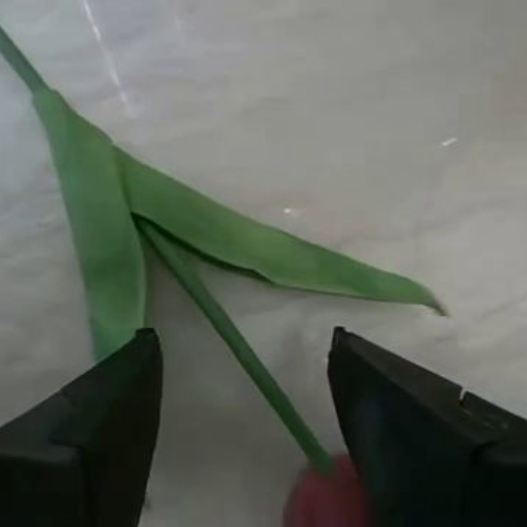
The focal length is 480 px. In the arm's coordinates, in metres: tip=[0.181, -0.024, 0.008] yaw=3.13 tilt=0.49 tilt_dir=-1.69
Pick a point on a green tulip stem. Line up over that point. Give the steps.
Green tulip stem: pixel (234, 343)
Where the gripper would land: (238, 348)
Error right in the image: about -0.001 m
Error up in the image: about 0.002 m
Image right, in the arm's axes = (cos(yaw), sin(yaw)) = (cos(3.13), sin(3.13)) = (-1.000, 0.012)
Image up, in the arm's axes = (-sin(yaw), cos(yaw)) = (-0.012, -1.000)
Move = error right * image right + error up * image up = -0.001 * (-1.000, 0.012) + 0.002 * (-0.012, -1.000) = (0.001, -0.002) m
Goal = tip + move = (0.181, -0.024) + (0.001, -0.002) = (0.182, -0.026) m
Length of the move = sqrt(0.001^2 + (-0.002)^2) = 0.002 m
Lined up already (within 0.02 m)? 0.002 < 0.02, so yes
